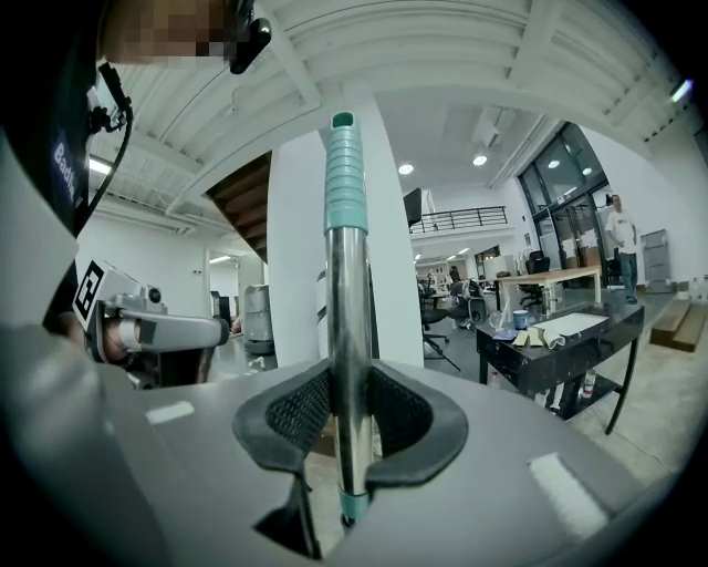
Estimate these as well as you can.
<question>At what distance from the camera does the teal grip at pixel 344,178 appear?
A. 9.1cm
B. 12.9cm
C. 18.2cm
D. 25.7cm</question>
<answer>A</answer>
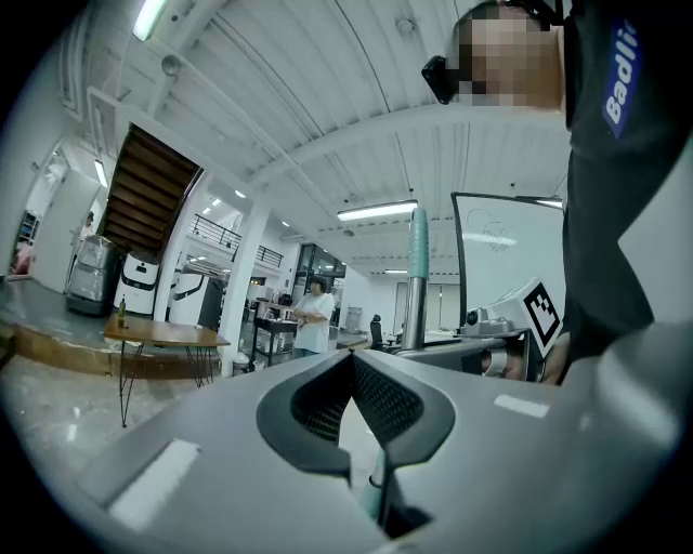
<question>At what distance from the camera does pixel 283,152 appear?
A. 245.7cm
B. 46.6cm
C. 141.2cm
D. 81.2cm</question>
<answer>C</answer>
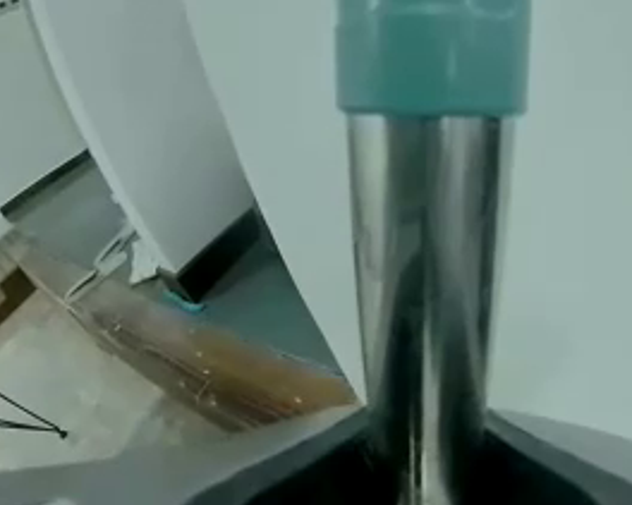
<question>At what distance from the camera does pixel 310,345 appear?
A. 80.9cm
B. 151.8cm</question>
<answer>A</answer>
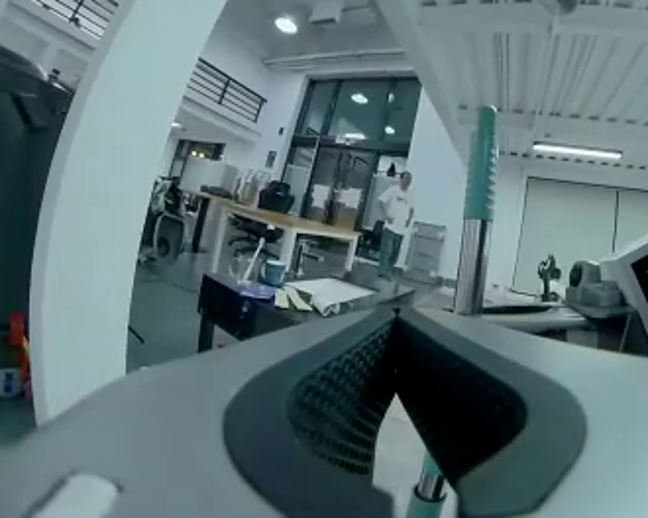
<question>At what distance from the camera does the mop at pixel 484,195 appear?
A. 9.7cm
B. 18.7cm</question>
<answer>B</answer>
